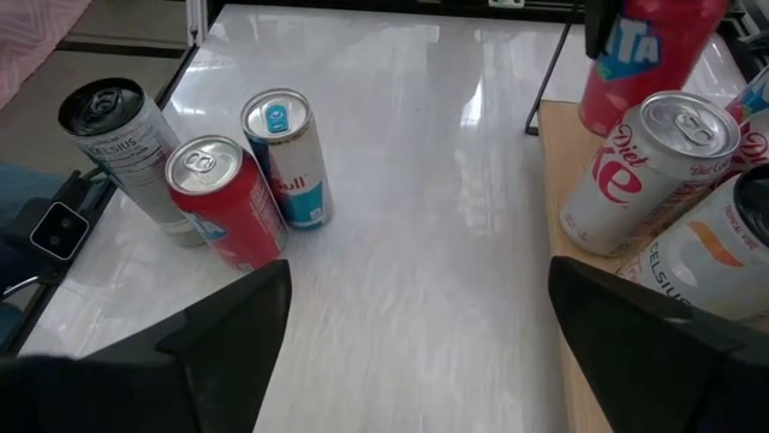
Prompt: Would moving the gripper 4.5in in its pointing direction leave it still before the red can at pixel (220, 190)?
Response: yep

Prompt: gripper cam: up or down to line up with the slim silver-and-blue aluminium can at pixel (276, 118)? Answer in a sentence.
Response: It has to go up to point at the slim silver-and-blue aluminium can at pixel (276, 118).

Prompt: What forward distance along the approach axis separates the fingertips from the silver lid at pixel (204, 162)? Tell me briefly.
Response: The silver lid at pixel (204, 162): 7in.

Prompt: sideways offset the silver lid at pixel (204, 162) vs gripper
Tell me briefly.
Response: Just about 5in left.

Prompt: How far is it, along the gripper's heading, from the fingertips to the slim silver-and-blue aluminium can at pixel (276, 118)? Tell me briefly.
Response: Looks like 7in.

Prompt: State the lateral offset of the slim silver-and-blue aluminium can at pixel (276, 118) with respect to the gripper tips. Tell me briefly.
Response: Around 3in left.

Prompt: Is the red can at pixel (220, 190) to your left, gripper-wise?
Response: yep

